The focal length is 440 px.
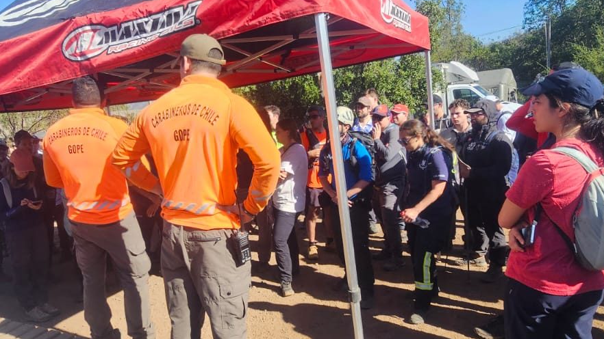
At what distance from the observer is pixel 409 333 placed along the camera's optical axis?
12.3 ft

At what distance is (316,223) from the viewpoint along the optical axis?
7351mm

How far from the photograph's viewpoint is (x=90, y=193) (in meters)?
2.76

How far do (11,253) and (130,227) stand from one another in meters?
2.36

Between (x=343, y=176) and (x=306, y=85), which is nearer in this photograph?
(x=343, y=176)

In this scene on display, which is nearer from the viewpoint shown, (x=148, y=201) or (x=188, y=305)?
(x=188, y=305)

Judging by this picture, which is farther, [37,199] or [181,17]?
[37,199]

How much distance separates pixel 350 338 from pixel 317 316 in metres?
0.50

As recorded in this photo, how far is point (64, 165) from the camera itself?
279 cm

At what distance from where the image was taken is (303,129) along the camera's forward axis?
17.0 feet

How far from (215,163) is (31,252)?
354cm

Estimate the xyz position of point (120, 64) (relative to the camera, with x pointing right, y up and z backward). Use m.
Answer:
(-1.22, 0.70, -2.84)

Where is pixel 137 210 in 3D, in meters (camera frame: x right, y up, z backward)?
(-2.03, -0.50, -5.16)

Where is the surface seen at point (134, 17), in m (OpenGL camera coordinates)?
(-1.09, 0.98, -2.76)

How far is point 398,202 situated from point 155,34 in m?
2.92

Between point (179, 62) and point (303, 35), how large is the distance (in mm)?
1655

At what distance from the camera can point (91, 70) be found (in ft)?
9.60

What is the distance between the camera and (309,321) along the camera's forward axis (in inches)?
160

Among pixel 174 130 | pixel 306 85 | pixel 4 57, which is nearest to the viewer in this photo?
pixel 174 130

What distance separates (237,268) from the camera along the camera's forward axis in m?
2.17

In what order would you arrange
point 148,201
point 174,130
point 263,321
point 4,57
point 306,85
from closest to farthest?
point 174,130 < point 4,57 < point 263,321 < point 148,201 < point 306,85

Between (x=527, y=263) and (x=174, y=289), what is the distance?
68.3 inches

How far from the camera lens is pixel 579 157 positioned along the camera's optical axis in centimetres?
196
